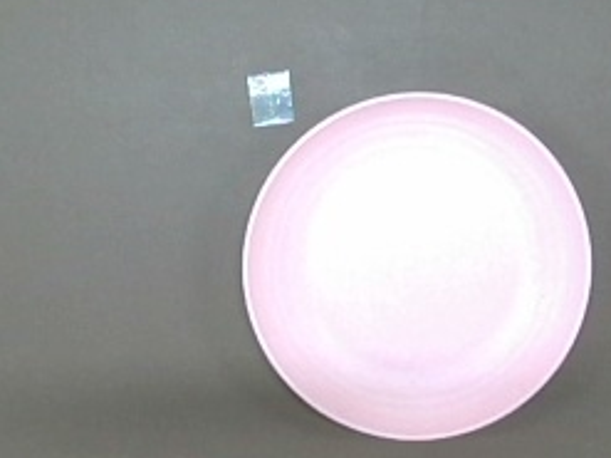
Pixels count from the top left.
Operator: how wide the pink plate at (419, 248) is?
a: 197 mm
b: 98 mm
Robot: a
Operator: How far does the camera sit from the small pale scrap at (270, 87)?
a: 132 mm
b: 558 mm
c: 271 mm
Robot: b
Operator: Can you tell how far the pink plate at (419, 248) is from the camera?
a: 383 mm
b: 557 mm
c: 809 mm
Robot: b
